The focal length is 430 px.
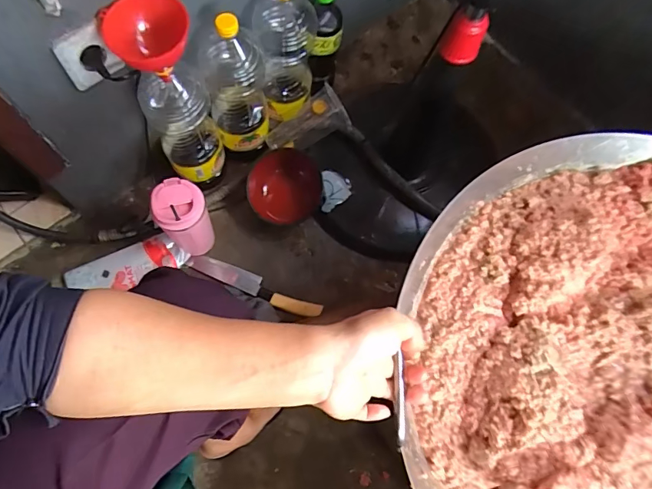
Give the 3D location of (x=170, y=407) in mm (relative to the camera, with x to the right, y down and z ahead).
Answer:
(-110, 115, 284)

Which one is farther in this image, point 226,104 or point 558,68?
point 558,68

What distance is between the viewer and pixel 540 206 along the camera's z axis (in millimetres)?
571

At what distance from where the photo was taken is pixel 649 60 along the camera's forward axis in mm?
797

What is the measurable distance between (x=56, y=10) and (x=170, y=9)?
0.132 metres

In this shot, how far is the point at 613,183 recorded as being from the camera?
1.942 ft

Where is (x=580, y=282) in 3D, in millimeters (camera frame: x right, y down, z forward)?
(296, 47, 539)

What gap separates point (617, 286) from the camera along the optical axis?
0.555m

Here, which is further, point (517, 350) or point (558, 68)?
point (558, 68)

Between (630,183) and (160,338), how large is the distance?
0.601 metres

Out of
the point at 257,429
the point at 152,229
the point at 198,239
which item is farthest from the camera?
the point at 152,229

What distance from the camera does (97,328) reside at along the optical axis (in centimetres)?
26.7

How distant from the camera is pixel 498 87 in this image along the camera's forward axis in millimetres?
976

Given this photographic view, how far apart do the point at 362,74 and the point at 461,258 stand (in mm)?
606

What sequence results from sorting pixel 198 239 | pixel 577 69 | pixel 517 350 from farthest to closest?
pixel 577 69, pixel 198 239, pixel 517 350

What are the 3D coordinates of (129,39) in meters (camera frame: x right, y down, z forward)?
(-0.262, -0.270, 0.562)

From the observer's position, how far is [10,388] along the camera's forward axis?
0.248 m

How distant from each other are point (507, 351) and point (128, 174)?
2.329ft

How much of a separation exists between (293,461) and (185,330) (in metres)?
0.532

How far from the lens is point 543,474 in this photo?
0.470 metres

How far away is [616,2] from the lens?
0.807 meters

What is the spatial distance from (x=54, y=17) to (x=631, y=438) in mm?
803
